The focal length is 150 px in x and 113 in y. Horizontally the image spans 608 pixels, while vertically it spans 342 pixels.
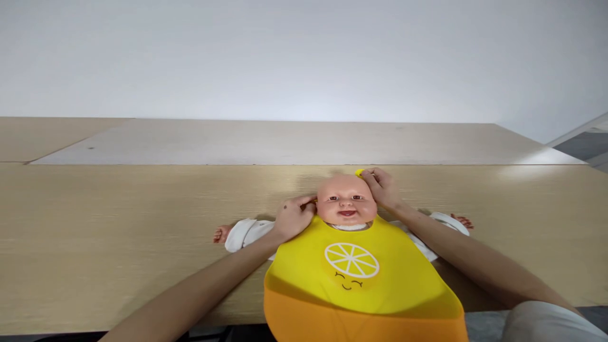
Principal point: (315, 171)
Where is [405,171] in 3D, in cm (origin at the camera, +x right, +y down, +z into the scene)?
(27.9, -0.1, 45.8)

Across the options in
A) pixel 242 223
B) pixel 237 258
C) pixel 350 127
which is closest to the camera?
pixel 237 258

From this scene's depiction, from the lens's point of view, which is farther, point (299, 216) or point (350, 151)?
point (350, 151)

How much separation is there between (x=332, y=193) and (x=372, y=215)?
0.081 m

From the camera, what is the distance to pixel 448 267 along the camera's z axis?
26.7cm

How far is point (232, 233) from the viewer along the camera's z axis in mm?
264

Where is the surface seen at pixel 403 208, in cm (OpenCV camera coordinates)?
(16.1, 8.9, 27.0)

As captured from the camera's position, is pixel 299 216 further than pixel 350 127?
No

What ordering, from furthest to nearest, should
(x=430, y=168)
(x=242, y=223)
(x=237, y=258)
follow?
(x=430, y=168) → (x=242, y=223) → (x=237, y=258)

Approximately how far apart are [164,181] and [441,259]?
0.659 meters

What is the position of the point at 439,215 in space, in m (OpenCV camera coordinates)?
(0.267, 0.124, 0.319)

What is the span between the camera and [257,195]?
1.220 ft

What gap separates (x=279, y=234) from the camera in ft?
0.809

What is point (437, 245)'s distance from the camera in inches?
9.85

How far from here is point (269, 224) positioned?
0.969 ft

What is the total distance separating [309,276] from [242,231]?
5.75 inches

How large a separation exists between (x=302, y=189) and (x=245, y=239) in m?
0.187

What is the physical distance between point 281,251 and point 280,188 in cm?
20.2

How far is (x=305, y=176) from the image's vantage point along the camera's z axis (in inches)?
17.14

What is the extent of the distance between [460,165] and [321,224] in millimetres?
543

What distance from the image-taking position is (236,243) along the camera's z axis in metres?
0.259

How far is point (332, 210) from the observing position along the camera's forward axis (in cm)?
24.2
